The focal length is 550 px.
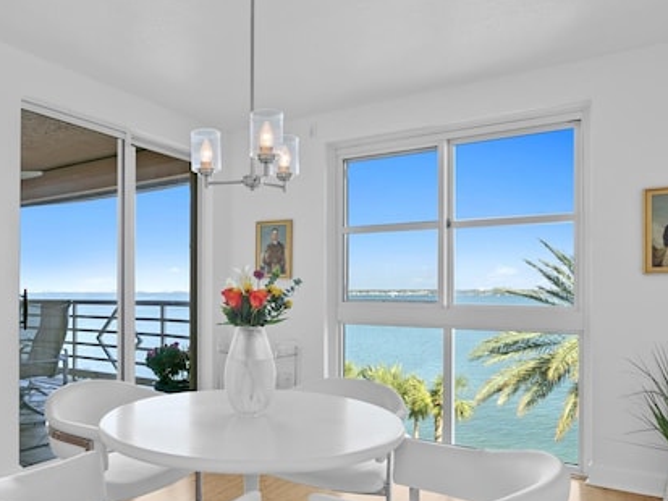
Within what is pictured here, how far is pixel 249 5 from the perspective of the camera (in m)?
2.86

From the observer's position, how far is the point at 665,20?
331 cm

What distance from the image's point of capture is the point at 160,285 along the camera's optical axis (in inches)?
175

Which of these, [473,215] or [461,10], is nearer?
[461,10]

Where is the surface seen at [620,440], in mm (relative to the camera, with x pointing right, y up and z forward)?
(1768, -1196, 3596)

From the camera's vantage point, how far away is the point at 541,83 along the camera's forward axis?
3925mm

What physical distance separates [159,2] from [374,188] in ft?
7.71

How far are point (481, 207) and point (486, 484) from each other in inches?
109

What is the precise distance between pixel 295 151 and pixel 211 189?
8.87 ft

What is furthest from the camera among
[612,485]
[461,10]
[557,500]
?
[612,485]

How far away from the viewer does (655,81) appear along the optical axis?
3640 mm

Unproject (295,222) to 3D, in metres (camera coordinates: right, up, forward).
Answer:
(-0.34, 0.24, 4.70)

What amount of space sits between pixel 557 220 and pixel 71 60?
11.3 feet

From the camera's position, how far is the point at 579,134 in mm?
3995

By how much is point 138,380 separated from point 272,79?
2.50m

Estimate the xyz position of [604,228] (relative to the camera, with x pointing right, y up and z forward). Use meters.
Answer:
(1.69, 0.13, 3.73)

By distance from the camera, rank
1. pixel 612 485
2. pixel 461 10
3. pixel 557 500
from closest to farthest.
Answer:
1. pixel 557 500
2. pixel 461 10
3. pixel 612 485

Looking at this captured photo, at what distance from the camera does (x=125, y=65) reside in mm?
3556

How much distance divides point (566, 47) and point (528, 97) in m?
0.42

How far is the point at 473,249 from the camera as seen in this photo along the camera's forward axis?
426cm

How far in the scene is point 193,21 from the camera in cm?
300

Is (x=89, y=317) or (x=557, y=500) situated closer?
(x=557, y=500)

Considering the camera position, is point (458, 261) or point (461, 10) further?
point (458, 261)
